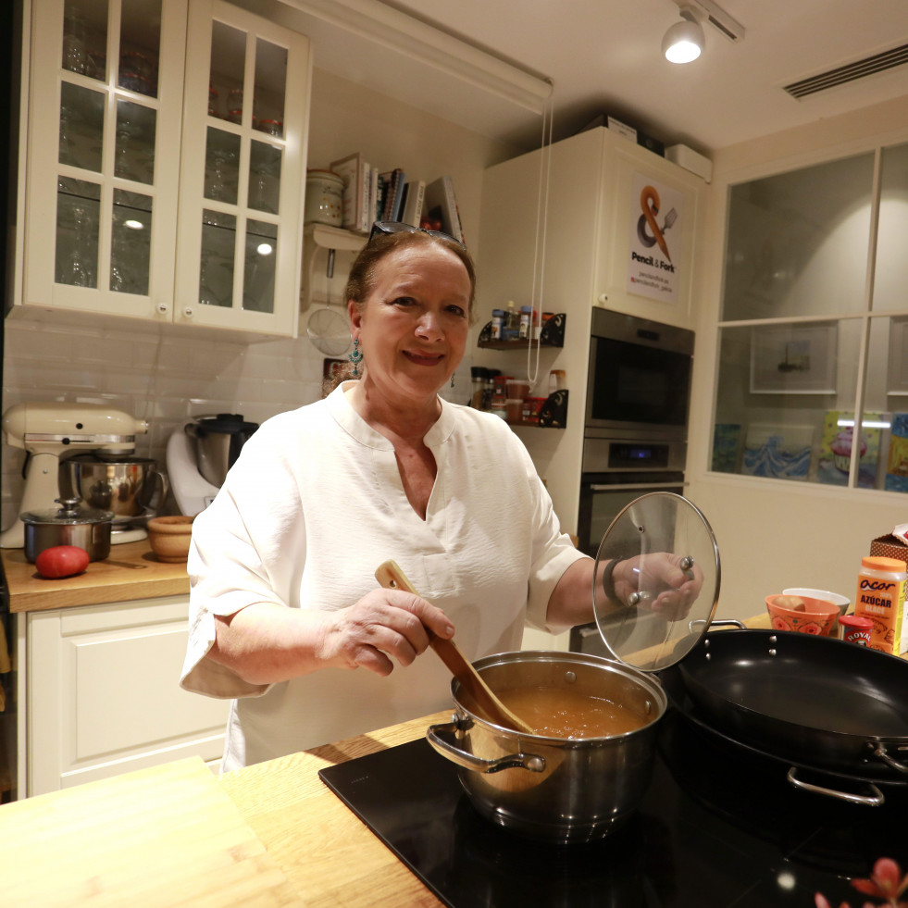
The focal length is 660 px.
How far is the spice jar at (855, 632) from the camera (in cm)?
115.9
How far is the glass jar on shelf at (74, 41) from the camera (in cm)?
180.1
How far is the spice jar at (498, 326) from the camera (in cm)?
291.0
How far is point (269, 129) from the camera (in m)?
2.156
